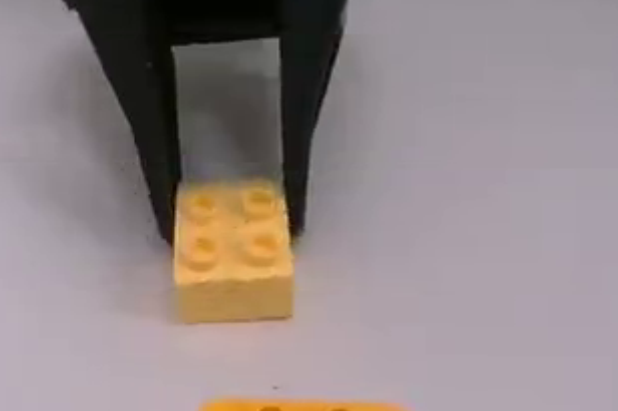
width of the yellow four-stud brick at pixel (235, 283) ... 3 cm
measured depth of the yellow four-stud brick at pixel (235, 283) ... 21 cm
